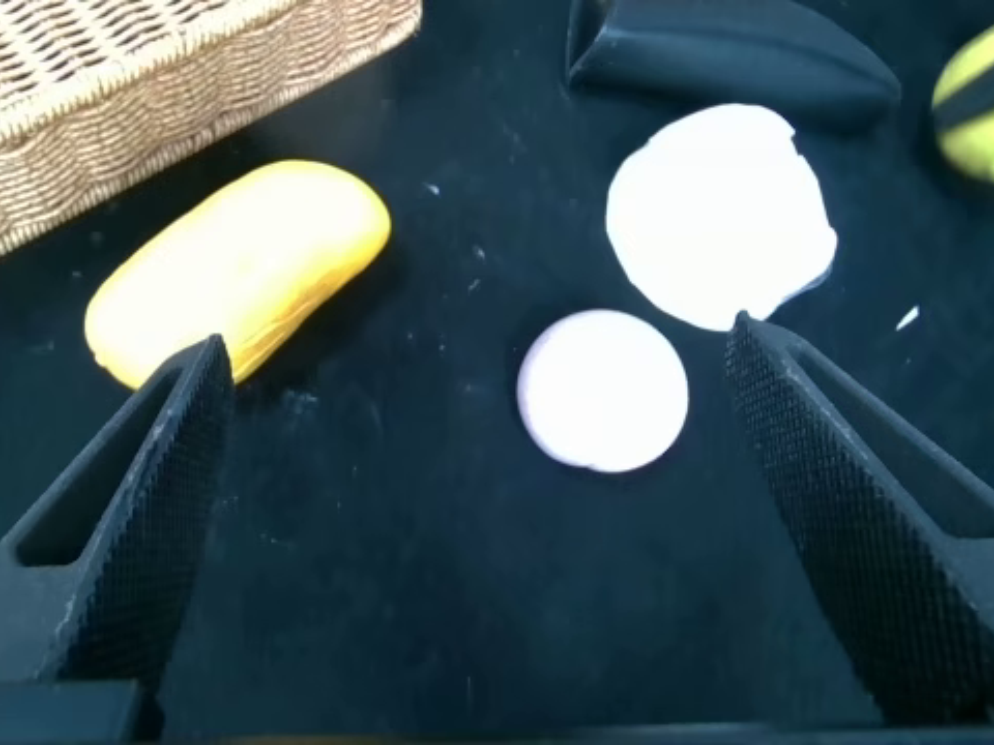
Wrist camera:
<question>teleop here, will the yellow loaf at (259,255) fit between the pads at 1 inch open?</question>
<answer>nope</answer>
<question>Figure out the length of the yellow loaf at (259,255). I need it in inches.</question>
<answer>around 4.4 inches</answer>
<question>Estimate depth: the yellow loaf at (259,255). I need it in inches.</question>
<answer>It's 9.3 inches away.</answer>
